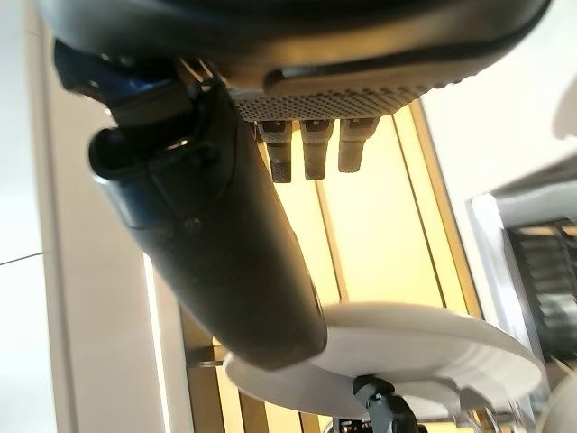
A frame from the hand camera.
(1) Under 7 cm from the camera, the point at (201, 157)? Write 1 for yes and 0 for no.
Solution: 1
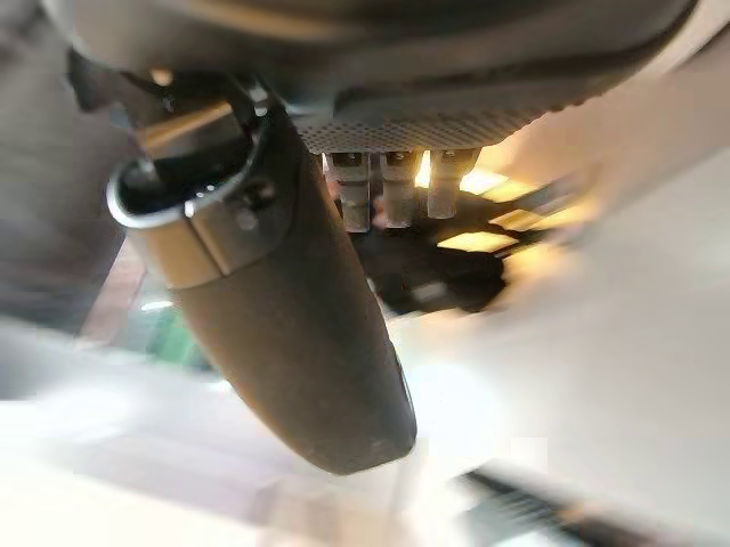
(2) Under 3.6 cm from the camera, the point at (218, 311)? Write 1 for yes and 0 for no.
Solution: 0
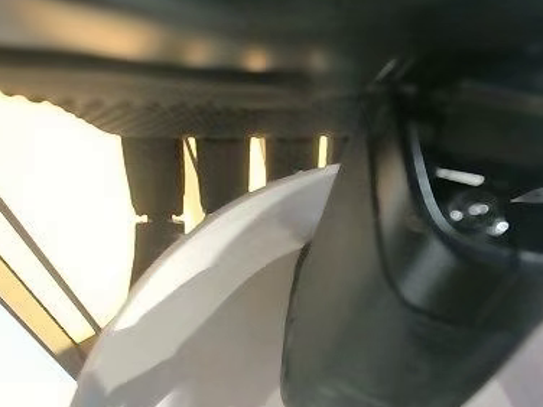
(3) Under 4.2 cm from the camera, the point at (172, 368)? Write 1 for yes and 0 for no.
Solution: 0
